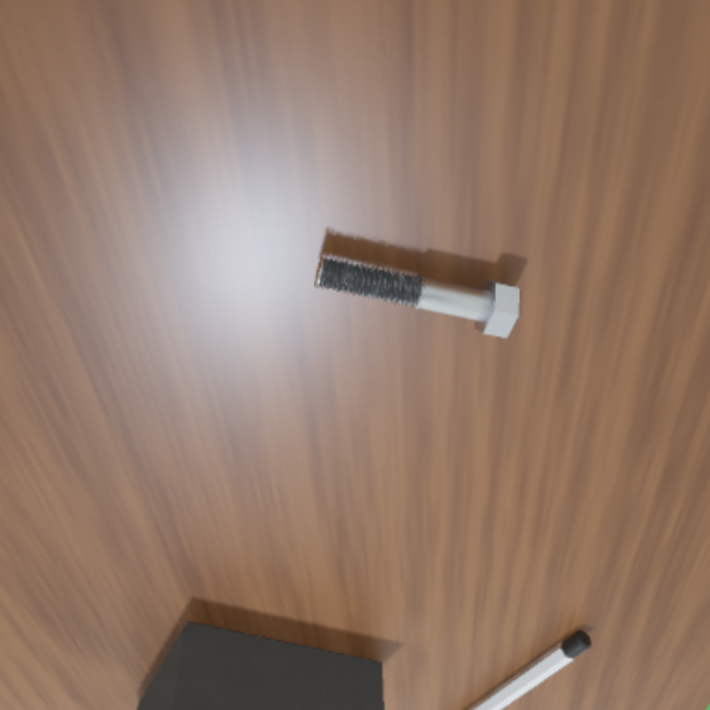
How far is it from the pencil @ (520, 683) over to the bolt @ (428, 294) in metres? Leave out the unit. 0.222
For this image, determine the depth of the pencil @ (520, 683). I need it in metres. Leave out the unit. 0.315
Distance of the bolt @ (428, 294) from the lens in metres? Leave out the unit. 0.168
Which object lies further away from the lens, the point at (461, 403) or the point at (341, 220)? point at (461, 403)
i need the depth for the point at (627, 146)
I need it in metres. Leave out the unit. 0.154
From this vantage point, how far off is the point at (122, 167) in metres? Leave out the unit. 0.155
